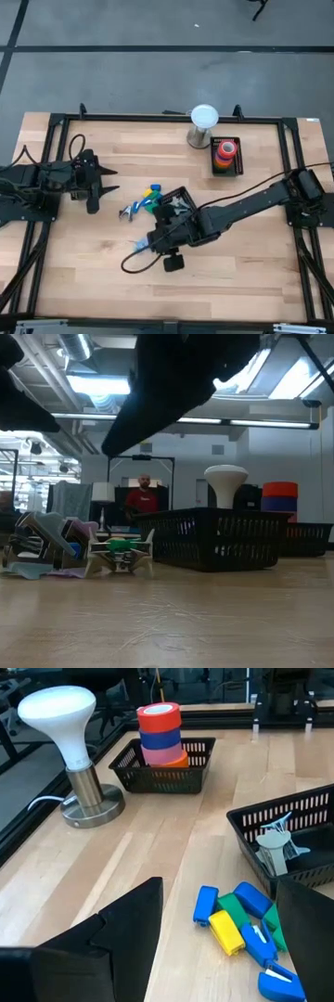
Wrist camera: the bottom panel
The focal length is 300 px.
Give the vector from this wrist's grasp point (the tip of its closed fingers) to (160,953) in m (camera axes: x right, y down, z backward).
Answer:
(-0.024, 0.093, -0.179)

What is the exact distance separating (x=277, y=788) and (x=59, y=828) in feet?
1.142

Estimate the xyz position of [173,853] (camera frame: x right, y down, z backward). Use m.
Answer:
(0.010, 0.025, -0.391)

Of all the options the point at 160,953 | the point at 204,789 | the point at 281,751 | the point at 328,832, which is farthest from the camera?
the point at 281,751

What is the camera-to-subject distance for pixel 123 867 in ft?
1.275

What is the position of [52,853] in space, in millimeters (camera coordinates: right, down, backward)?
(-160, 26, -434)

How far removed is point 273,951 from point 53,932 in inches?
8.93

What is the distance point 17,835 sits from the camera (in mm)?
463

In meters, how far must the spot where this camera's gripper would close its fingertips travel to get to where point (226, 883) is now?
0.239

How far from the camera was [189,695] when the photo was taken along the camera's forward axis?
134.23 inches

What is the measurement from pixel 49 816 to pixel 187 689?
3.429 meters

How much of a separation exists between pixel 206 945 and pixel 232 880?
0.284ft

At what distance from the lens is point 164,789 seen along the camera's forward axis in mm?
493

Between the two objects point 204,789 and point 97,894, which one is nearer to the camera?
point 97,894

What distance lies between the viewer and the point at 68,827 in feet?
1.565

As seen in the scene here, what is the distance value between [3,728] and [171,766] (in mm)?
3359

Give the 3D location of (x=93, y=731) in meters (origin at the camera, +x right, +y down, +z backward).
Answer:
(-0.777, -1.101, -3.277)

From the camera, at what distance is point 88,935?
0.064m

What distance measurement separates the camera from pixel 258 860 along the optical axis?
0.304 m

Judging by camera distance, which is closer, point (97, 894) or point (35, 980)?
point (35, 980)

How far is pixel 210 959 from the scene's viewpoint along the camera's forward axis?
10.78 inches

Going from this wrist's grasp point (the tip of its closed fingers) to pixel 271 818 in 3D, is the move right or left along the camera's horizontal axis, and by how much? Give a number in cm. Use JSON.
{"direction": "right", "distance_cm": 11.0}

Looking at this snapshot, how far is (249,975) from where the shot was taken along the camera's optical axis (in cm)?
25.5

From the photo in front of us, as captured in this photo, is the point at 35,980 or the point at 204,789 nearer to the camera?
the point at 35,980

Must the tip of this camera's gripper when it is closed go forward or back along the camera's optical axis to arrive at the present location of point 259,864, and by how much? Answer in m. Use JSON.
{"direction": "forward", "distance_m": 0.192}

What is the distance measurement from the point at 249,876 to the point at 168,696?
349.5cm

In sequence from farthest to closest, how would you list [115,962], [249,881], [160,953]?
[249,881] > [160,953] > [115,962]
